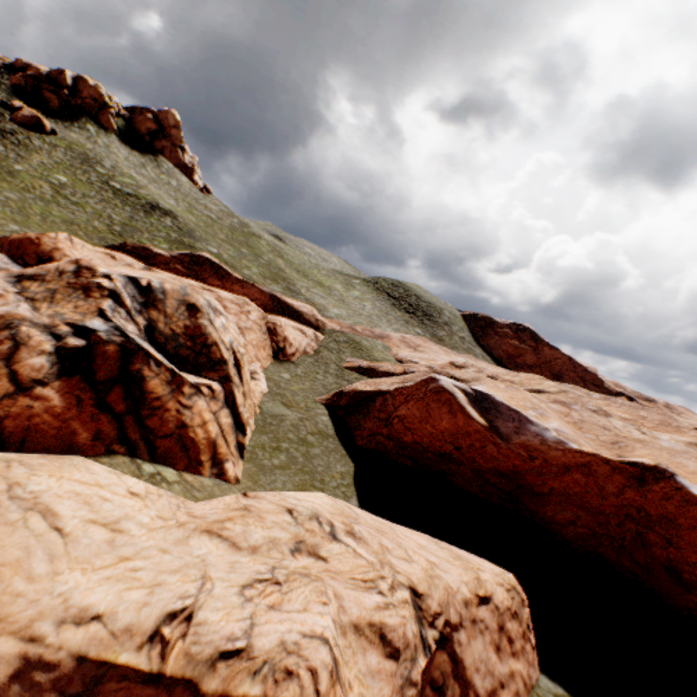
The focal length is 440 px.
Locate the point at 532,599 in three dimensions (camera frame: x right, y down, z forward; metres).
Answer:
(8.03, 10.97, 18.53)

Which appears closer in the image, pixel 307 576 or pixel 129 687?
pixel 129 687

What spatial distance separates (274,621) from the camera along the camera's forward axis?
876cm

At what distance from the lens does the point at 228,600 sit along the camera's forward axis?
906 centimetres

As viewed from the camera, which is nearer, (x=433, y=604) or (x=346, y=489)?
(x=433, y=604)

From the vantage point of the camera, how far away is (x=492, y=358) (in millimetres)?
64690

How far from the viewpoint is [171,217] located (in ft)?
157

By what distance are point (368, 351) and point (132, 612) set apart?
30.8 metres

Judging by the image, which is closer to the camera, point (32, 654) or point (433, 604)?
point (32, 654)

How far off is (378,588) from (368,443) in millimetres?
13246

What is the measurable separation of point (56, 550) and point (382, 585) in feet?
26.2

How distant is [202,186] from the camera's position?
6887 centimetres

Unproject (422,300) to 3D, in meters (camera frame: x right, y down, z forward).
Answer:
(10.97, -6.82, 66.24)

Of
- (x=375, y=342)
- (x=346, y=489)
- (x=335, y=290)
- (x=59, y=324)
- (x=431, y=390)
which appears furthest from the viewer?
(x=335, y=290)

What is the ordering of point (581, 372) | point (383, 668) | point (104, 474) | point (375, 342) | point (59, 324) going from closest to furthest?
point (383, 668) < point (104, 474) < point (59, 324) < point (375, 342) < point (581, 372)

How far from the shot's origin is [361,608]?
10.3 m

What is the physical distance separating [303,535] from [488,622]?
23.4ft

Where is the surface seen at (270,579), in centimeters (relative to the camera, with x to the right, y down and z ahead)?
(-187, 554, 1020)

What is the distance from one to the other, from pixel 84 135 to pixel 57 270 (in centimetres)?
4835

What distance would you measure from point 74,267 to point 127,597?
1293 cm

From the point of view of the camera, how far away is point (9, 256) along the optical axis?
23.1 metres

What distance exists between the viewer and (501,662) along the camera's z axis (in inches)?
537

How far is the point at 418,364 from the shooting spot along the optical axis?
36.6 metres
